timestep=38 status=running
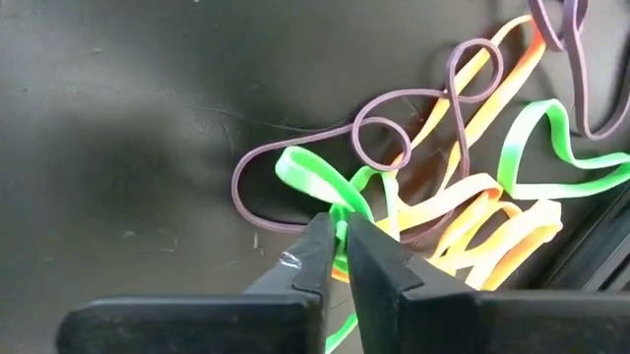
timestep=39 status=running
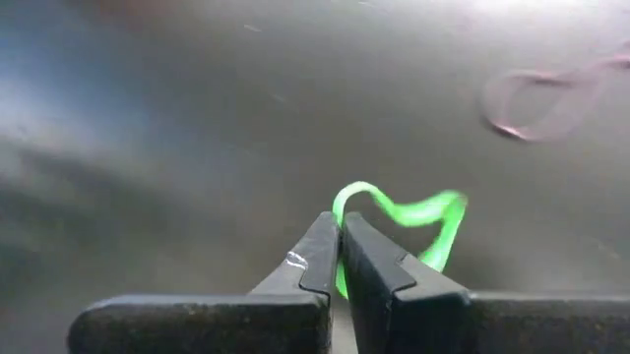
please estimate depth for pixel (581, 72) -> 150 millimeters
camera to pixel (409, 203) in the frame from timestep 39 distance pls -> 154 millimeters
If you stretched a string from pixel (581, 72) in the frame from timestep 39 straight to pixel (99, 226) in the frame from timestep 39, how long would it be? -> 267 millimeters
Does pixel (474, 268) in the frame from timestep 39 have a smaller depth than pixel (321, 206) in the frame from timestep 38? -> no
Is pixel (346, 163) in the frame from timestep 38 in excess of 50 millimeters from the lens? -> yes
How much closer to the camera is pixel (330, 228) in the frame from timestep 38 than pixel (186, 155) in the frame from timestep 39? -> 92 millimeters
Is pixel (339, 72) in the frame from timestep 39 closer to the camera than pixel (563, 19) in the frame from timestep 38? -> no
